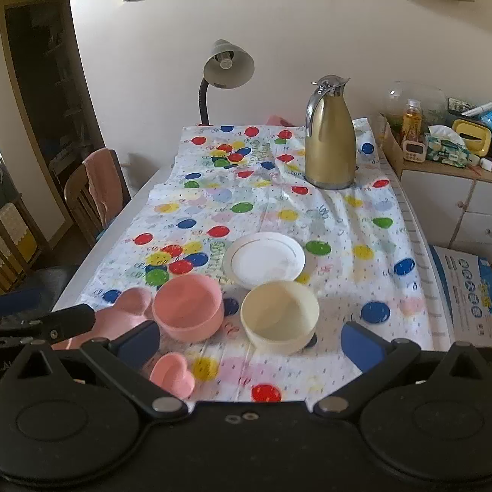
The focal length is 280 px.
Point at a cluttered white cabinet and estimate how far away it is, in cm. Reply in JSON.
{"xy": [462, 197], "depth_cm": 76.3}
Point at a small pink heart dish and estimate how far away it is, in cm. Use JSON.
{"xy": [173, 374], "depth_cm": 39.4}
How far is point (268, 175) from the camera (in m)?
0.77
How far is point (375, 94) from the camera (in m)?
0.89
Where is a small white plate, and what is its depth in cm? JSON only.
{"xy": [263, 259], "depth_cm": 55.4}
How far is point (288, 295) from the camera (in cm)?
44.6
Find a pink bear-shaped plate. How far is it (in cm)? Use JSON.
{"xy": [121, 309], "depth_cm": 47.1}
